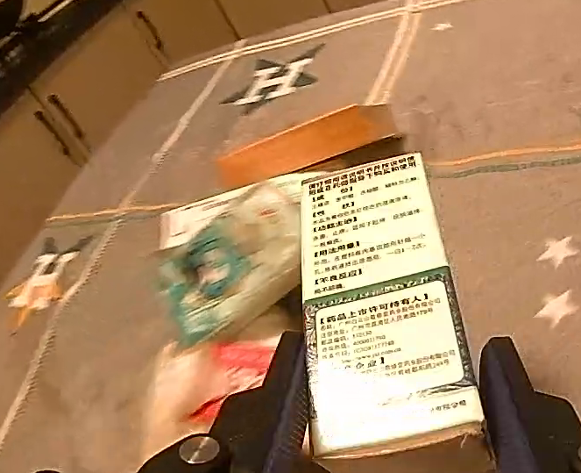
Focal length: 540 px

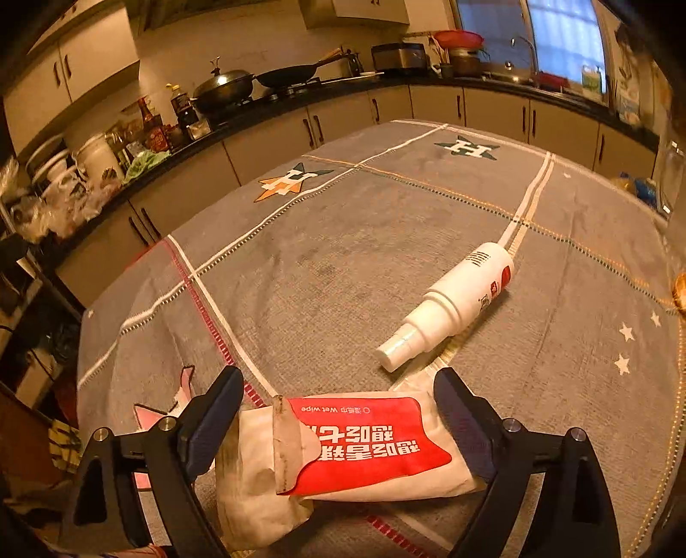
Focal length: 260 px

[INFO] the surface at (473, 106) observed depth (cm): 97.1
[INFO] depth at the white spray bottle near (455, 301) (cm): 12.2
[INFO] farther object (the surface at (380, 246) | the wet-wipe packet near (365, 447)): surface at (380, 246)
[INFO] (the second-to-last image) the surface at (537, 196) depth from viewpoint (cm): 24.6
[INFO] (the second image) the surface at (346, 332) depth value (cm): 15.2
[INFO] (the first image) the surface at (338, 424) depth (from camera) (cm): 10.1
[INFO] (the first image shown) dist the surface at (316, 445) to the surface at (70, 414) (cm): 25.3
